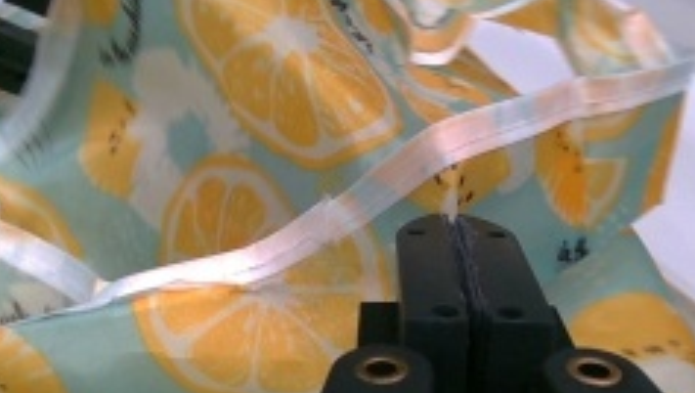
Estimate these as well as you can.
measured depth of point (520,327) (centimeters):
7.7
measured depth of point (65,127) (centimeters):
18.3
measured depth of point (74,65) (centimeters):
17.5
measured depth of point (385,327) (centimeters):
9.0
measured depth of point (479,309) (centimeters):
8.2
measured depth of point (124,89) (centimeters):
17.1
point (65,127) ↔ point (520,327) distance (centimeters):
14.9
